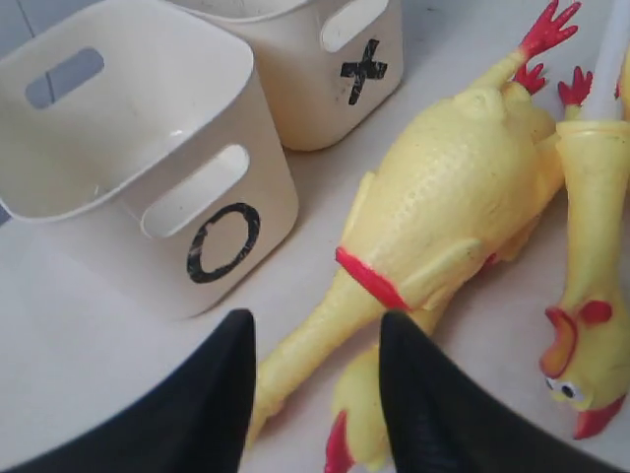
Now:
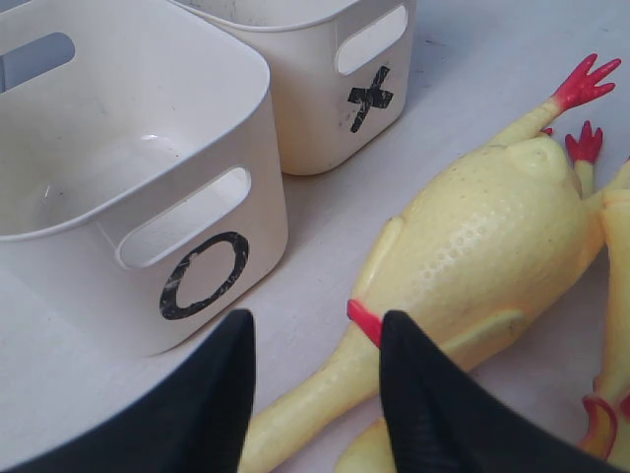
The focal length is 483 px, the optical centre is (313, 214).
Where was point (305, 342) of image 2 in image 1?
[317, 294]
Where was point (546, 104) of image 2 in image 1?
[513, 54]
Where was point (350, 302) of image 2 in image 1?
[337, 249]
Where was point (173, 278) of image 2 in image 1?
[195, 246]
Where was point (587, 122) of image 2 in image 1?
[577, 68]
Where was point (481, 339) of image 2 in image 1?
[447, 267]
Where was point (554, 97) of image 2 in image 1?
[521, 45]
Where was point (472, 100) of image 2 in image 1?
[469, 60]
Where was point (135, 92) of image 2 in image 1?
[160, 95]
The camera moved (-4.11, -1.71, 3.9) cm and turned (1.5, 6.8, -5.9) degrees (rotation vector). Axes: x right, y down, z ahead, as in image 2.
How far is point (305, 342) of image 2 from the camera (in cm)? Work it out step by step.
Same point in image 1: (317, 294)
Lens distortion: small
Without the rotation = (317, 294) rotated by (-1.5, -6.8, 5.9) degrees = (250, 305)
Parallax in x = 250 - 305 = -55 px
Pixels from centre = 250 - 313 = -63 px
Depth = (focal length * move right - pixels from centre * move ahead) / parallax = (483 * (-4.11) - (-63) * 3.9) / (-55) = (-1985.13 - (-245.7)) / (-55) = -1739.43 / (-55) = 31.6 cm
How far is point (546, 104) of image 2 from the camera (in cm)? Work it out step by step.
Same point in image 1: (513, 54)
Lens distortion: small
Without the rotation = (513, 54) rotated by (-1.5, -6.8, 5.9) degrees = (461, 92)
Parallax in x = 461 - 546 = -85 px
Pixels from centre = 461 - 313 = 148 px
Depth = (focal length * move right - pixels from centre * move ahead) / parallax = (483 * (-4.11) - 148 * 3.9) / (-85) = (-1985.13 - 577.2) / (-85) = -2562.33 / (-85) = 30.1 cm
